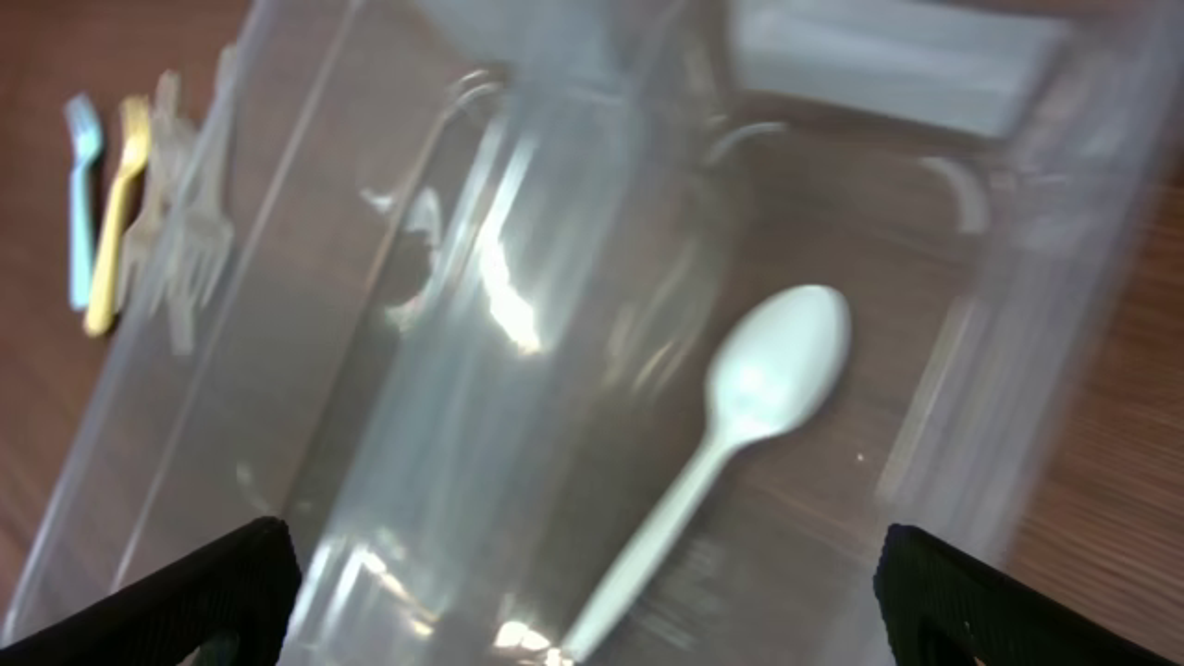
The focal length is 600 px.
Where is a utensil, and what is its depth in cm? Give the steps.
Location: (134, 110)
Edge pixels: (99, 335), (140, 96)
Apparent size = sqrt((140 - 99)^2 + (335 - 96)^2) = 242 px
Actual size: about 16.6 cm
Depth = focal length * actual size / apparent size = 600 * 16.6 / 242 = 41.2 cm
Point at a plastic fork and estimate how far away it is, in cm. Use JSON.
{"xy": [80, 110], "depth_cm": 43.3}
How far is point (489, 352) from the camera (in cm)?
27.1
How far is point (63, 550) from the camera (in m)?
0.362
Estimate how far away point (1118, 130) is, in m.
0.190
